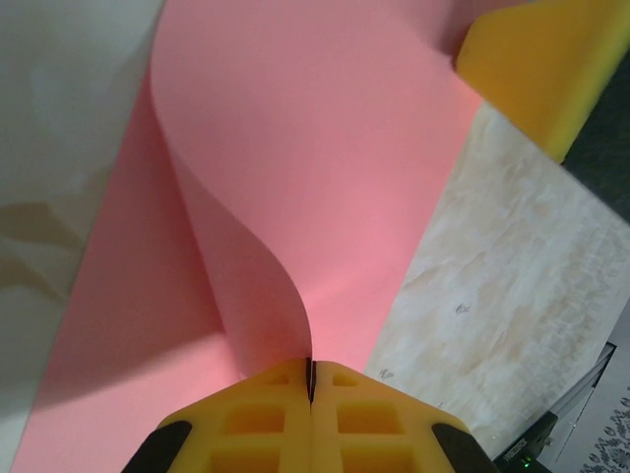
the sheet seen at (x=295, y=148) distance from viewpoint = 9.3 cm
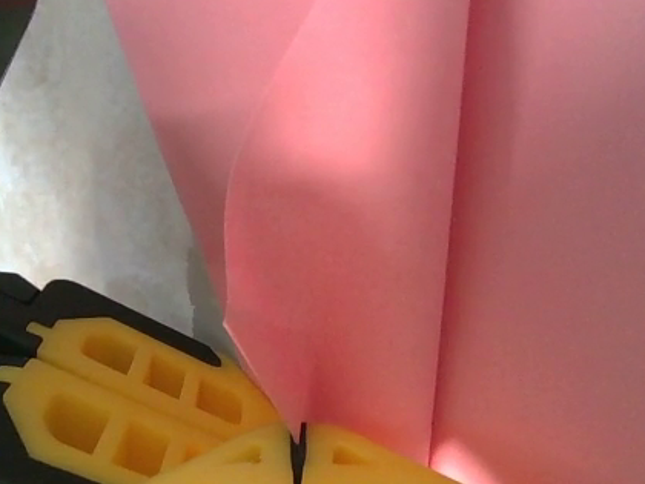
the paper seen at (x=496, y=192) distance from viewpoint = 8.6 cm
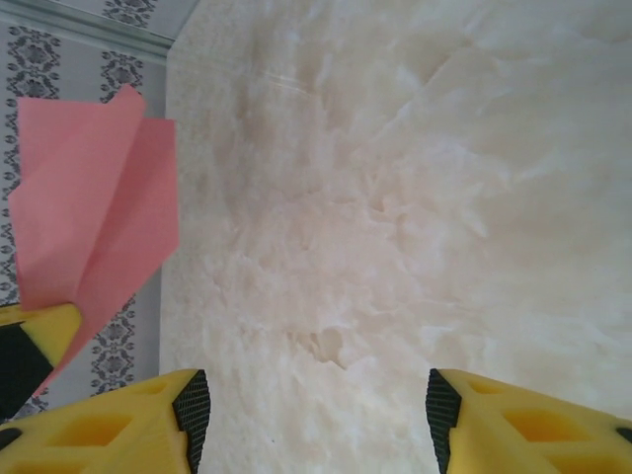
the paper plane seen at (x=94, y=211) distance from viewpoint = 25.3 cm
